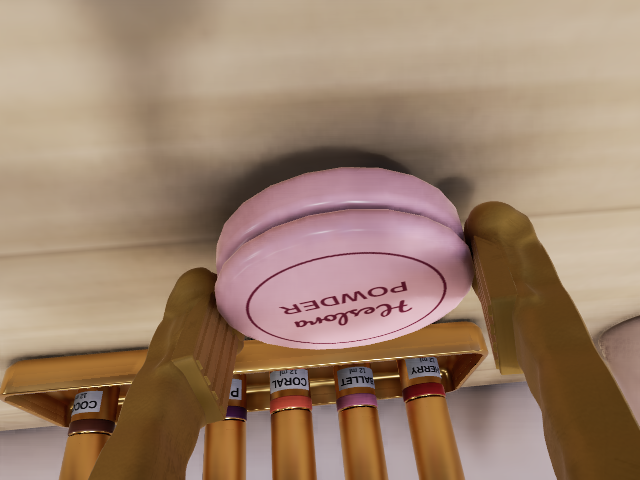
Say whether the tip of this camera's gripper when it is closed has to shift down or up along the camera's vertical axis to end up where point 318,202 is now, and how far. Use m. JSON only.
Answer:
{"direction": "up", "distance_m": 0.021}

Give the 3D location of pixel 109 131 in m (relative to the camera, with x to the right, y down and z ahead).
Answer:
(-0.052, -0.027, 0.111)

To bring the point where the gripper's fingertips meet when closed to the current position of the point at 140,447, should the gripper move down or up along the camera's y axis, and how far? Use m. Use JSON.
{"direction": "down", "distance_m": 0.027}

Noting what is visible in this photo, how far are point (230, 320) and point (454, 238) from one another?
0.213 feet

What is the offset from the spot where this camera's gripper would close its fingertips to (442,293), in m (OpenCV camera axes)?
(0.026, 0.003, -0.010)

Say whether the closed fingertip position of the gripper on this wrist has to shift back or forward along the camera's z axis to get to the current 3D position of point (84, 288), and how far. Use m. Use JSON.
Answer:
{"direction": "forward", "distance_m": 0.036}

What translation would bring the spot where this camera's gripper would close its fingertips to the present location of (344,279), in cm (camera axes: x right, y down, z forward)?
(-0.2, -0.2, -2.2)

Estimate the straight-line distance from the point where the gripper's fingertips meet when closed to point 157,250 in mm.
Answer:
67

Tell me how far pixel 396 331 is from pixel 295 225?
6.3 cm

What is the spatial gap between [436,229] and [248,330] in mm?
64

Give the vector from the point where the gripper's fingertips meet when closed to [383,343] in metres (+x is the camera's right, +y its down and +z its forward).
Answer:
(0.023, 0.039, 0.086)

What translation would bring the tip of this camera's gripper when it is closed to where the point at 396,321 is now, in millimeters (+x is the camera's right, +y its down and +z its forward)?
(16, 13, 3)

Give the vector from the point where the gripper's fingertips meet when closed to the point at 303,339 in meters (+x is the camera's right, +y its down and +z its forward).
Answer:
(-0.013, 0.020, 0.008)

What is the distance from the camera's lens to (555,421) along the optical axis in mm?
68

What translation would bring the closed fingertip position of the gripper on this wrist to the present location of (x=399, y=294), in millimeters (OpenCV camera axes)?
(14, 3, -12)

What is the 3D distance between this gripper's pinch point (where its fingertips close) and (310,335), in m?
0.022

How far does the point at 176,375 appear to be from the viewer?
0.103 metres

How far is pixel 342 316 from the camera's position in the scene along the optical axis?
131 millimetres

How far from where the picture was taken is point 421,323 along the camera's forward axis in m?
0.141

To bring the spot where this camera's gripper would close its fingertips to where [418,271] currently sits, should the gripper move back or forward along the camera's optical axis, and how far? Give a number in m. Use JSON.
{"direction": "back", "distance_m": 0.022}
